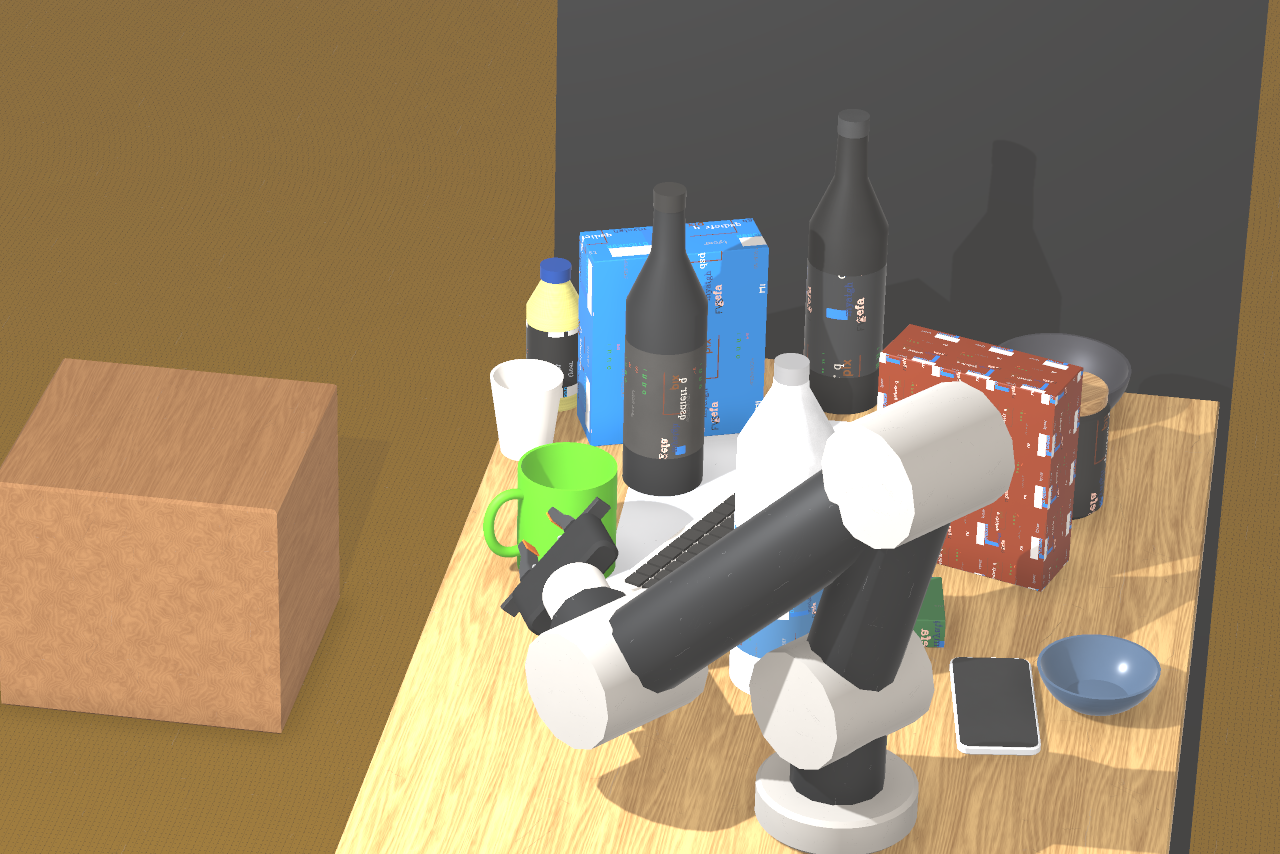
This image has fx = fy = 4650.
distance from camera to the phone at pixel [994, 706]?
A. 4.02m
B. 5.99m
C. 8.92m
A
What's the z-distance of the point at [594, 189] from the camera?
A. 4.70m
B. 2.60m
A
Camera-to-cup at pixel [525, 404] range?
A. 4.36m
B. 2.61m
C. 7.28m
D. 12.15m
A
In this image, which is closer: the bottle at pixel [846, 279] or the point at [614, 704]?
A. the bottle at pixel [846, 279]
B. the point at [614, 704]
B
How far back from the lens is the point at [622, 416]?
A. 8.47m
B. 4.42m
B
